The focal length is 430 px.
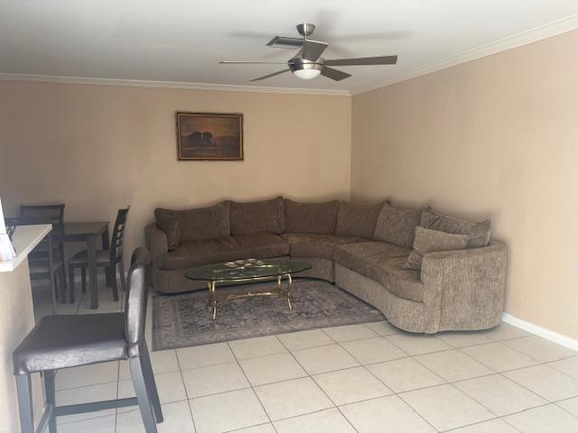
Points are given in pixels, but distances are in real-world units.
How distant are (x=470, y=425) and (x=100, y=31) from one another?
349 centimetres

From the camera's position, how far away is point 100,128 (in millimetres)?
5004

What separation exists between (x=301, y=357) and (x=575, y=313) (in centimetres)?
204

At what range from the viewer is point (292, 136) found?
5.88m

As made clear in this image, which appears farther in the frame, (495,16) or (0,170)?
(0,170)

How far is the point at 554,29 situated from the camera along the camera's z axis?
3.14 metres

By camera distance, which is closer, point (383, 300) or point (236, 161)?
point (383, 300)

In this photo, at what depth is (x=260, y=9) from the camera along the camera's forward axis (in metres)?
2.69

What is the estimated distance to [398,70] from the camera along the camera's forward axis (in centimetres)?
466

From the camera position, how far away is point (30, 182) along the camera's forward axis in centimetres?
482

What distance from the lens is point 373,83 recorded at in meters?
5.39

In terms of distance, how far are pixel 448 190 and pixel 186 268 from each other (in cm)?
281

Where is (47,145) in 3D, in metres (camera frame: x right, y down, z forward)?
(-2.73, -0.80, 4.84)

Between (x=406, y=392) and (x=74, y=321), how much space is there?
1917mm

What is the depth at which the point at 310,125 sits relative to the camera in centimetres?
595

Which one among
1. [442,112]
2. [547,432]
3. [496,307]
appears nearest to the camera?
[547,432]

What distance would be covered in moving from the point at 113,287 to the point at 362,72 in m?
3.51

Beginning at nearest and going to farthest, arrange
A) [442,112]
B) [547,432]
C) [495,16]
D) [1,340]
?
[1,340], [547,432], [495,16], [442,112]

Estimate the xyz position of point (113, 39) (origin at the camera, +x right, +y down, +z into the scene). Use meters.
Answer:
(-1.36, -1.38, 3.32)

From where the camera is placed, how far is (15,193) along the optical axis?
15.7 ft

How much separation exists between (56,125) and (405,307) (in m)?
4.23

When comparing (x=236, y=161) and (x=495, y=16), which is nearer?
(x=495, y=16)

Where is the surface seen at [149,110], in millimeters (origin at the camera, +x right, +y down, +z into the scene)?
(-1684, -1281, 5164)
